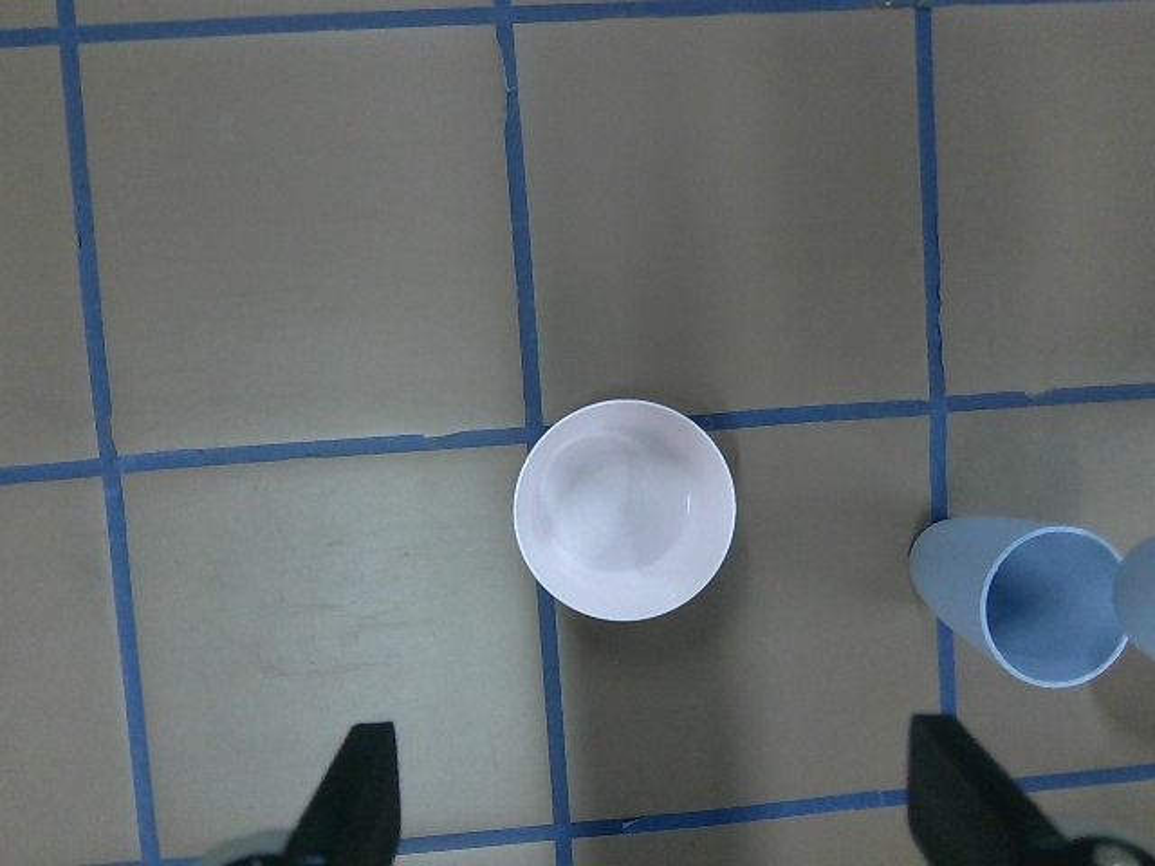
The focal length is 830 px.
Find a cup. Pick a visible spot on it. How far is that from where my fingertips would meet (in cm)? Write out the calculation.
Where the fingertips would meet: pixel (647, 735), depth ≈ 16.0 cm
Cup: pixel (1024, 587), depth ≈ 47.8 cm
Forward = object depth - fingertip depth = 47.8 - 16.0 = 31.8 cm
Right of the fingertips ≈ 24.0 cm
Down from the fingertips ≈ 3.1 cm
Total distance = √(forward² + right² + down²) = √(31.8² + 24.0² + 3.1²) = 40.0 cm
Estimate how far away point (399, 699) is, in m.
0.497
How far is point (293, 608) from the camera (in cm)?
49.3
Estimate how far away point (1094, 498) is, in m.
0.491
